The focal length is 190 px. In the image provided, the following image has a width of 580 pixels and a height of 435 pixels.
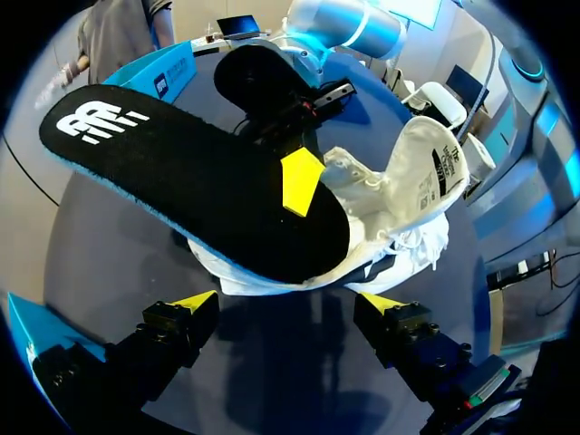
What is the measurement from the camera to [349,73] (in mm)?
481

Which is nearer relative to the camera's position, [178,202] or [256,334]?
[178,202]

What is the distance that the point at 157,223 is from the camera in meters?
0.219

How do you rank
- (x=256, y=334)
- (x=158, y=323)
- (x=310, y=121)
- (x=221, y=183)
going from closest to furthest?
(x=158, y=323), (x=221, y=183), (x=310, y=121), (x=256, y=334)

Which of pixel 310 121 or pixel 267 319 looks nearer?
pixel 310 121

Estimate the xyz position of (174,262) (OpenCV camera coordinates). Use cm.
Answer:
(-13.8, 4.9, 19.9)

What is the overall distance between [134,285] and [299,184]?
9.46 inches

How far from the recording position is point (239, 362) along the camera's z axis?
0.158 m

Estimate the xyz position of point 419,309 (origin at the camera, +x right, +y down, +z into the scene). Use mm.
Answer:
(58, 39, 64)

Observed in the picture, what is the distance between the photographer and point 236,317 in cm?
18.0

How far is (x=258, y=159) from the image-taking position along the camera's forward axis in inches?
4.18

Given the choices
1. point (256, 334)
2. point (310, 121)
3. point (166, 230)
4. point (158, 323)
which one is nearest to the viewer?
point (158, 323)

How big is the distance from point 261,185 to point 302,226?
3.7cm

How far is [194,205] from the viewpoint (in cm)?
7.4

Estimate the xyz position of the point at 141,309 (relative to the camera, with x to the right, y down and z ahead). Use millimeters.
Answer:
(-182, 109, 168)

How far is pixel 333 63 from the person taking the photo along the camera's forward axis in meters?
0.519

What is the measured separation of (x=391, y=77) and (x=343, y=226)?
1968mm

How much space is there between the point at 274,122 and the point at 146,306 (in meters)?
0.253

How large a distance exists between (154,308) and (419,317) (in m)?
0.116

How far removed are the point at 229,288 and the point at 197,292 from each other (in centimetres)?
4.6

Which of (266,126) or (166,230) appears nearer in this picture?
(266,126)

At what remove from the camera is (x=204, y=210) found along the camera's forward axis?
7.7 centimetres

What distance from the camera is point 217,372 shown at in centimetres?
15.0
